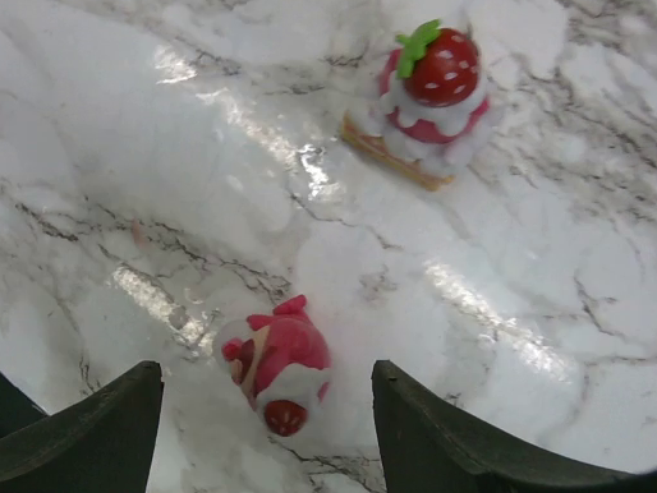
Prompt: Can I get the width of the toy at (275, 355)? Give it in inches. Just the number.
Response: 1.3

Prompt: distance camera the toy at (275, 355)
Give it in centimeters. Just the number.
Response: 16.4

